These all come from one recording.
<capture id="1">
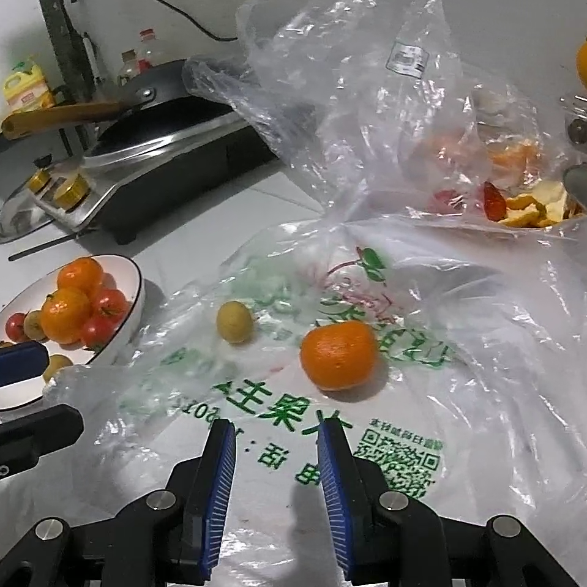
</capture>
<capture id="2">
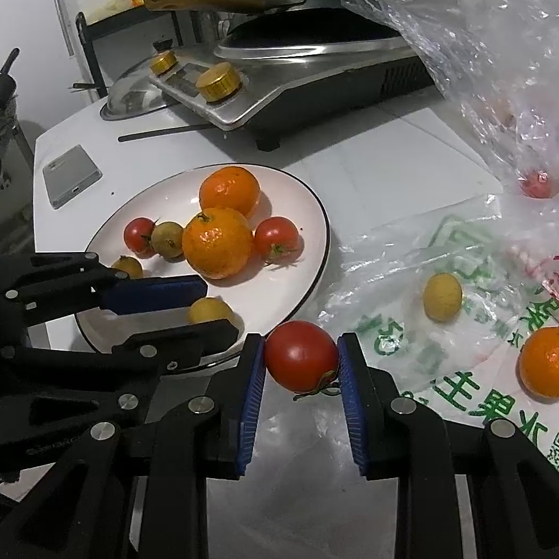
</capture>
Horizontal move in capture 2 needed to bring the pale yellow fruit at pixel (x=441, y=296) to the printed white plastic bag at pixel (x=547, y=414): right.
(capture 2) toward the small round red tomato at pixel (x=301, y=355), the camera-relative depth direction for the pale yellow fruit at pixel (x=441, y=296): closer
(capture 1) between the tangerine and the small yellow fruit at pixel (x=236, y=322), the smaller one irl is the small yellow fruit.
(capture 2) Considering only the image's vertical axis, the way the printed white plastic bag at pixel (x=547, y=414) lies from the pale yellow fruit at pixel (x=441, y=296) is down.
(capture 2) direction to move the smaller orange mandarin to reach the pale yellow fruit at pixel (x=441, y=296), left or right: left
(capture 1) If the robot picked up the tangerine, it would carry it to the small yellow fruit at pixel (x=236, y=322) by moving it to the left in the frame.
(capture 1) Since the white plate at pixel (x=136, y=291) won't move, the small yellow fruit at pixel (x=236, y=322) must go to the left in the image to meet it.
